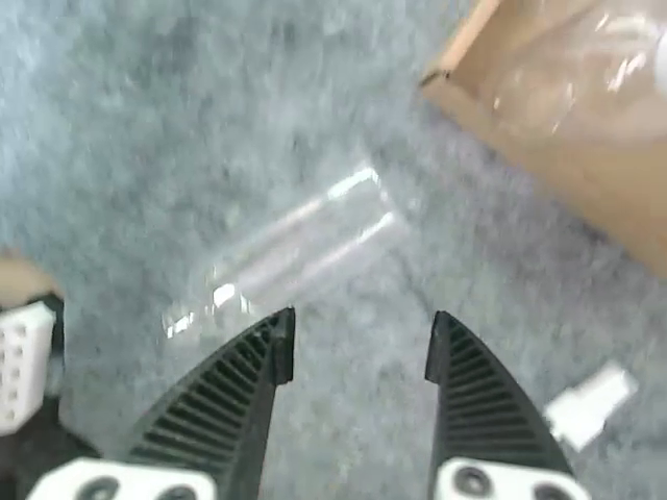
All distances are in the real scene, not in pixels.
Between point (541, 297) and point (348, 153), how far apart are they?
0.115 meters

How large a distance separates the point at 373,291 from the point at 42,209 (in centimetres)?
16.0

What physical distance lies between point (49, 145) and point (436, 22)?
18.1cm

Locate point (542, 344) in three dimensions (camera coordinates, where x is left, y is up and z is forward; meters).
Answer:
(-0.098, -0.046, 0.232)

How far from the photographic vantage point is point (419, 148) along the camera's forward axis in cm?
21.3

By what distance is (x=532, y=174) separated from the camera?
211 millimetres

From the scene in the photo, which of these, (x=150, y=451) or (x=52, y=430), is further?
(x=52, y=430)

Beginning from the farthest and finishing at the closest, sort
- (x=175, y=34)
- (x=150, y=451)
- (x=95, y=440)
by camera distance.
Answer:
(x=95, y=440) > (x=175, y=34) > (x=150, y=451)

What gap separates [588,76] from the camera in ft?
0.672

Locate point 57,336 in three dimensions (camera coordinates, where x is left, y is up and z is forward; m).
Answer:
(0.137, -0.041, 0.227)

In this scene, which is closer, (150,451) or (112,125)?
(150,451)

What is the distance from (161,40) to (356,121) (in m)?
0.091

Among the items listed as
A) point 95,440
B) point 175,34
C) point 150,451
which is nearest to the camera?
point 150,451

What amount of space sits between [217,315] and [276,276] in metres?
0.035

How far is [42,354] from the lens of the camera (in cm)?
22.3

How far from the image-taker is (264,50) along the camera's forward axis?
0.671 ft

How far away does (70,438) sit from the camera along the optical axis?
241 mm

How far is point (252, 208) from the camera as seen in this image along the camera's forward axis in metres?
0.219

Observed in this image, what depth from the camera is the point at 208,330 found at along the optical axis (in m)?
0.231

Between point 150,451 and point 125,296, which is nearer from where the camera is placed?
point 150,451

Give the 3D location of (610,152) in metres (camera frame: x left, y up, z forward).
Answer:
(-0.120, 0.044, 0.211)

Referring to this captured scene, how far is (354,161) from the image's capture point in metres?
0.214

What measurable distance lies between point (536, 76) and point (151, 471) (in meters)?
0.205
